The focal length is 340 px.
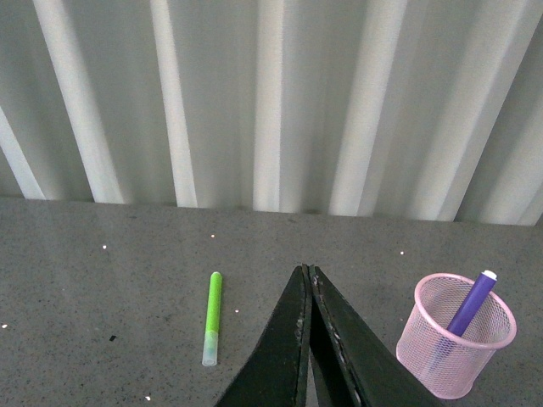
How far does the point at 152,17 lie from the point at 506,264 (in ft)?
2.12

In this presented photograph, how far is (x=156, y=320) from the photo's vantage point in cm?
41.6

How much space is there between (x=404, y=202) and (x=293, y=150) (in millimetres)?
253

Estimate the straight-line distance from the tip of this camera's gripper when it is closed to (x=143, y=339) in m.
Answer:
0.35

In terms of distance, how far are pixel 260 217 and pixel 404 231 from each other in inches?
10.18

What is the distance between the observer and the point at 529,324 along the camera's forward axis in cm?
43.9

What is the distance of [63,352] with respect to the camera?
1.226ft

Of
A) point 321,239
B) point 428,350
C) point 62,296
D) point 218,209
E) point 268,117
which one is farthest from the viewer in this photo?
point 218,209

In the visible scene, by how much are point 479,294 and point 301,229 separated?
0.30 m

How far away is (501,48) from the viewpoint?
1.511 ft

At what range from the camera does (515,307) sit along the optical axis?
0.46m

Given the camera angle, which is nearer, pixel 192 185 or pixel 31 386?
pixel 31 386

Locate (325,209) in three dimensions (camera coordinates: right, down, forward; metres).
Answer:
(0.106, 0.003, 0.666)

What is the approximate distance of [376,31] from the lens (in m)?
0.46

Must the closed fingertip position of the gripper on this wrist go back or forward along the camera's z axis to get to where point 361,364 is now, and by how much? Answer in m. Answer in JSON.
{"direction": "back", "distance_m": 0.039}

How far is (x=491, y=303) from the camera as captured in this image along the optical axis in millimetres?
341

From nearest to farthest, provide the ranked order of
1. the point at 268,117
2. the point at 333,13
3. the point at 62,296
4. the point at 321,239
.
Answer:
the point at 62,296 < the point at 333,13 < the point at 268,117 < the point at 321,239

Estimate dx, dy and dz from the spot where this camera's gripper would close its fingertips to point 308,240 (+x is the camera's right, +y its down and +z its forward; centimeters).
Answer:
(5.3, 3.2, 46.6)

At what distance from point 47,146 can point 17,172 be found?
75 millimetres

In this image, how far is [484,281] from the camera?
0.34 metres

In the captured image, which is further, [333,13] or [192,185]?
[192,185]

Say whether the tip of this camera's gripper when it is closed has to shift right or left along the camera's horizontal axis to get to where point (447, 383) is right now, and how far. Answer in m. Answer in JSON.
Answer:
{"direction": "right", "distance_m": 0.167}

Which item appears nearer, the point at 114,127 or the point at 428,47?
the point at 428,47

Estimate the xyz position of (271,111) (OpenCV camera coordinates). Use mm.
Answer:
(1, -151, 525)

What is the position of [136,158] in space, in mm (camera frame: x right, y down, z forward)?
(-248, -93, 619)

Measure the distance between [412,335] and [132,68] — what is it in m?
0.54

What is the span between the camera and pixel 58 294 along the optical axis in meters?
0.45
